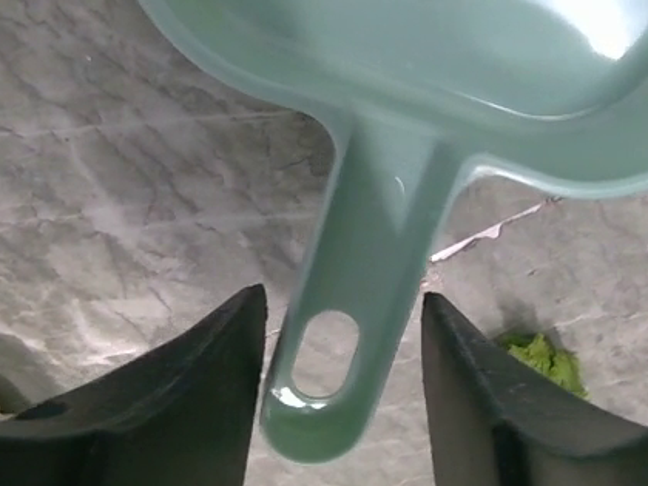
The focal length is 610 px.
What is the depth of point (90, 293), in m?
0.17
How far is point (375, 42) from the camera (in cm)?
14.8
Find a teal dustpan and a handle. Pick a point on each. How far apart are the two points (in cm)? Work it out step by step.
Teal dustpan: at (557, 27), depth ≈ 14.8 cm
Handle: at (395, 176), depth ≈ 13.4 cm
Difference in the image plane ≈ 5.6 cm
Depth difference = 14.8 − 13.4 = 1.4 cm
Total distance = √(difference in the image plane² + depth difference²) = √(5.6² + 1.4²) = 5.8 cm
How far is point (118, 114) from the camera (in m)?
0.15
